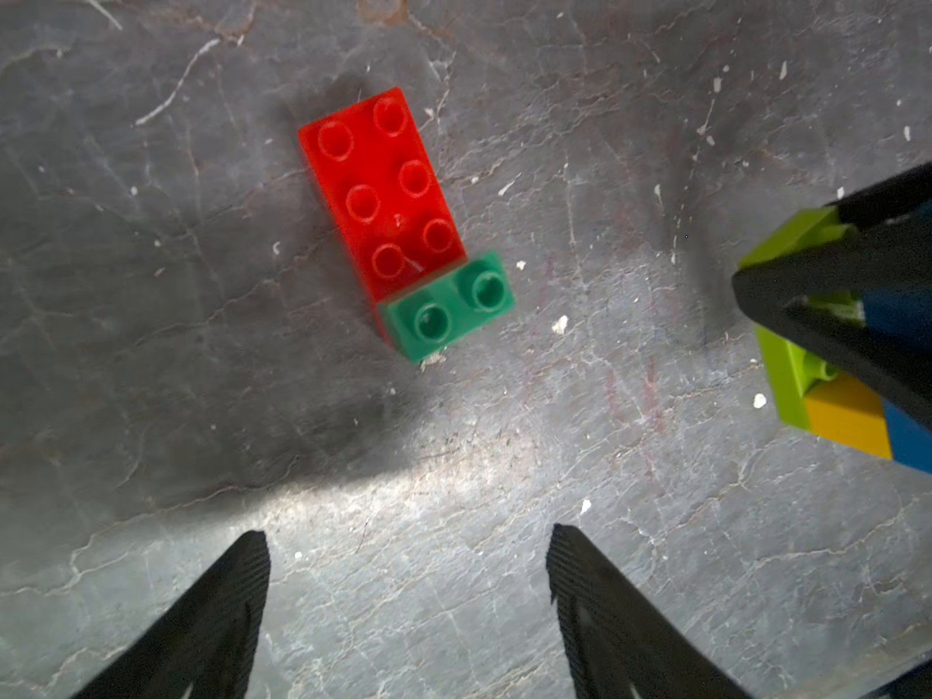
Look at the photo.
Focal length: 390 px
Where do I need to move, side to side and up and down, to be pointing at the dark-green brick @ column 448, row 304, in mm? -> right by 10 mm and up by 51 mm
Can you confirm the yellow brick @ column 847, row 422 lies to the right of the end effector? -> yes
I'd like the distance from the camera to the dark-green brick @ column 448, row 304. (in mm) -> 97 mm
What is the distance that the fingertips are from the red brick @ column 381, row 188, in mm? -> 92 mm
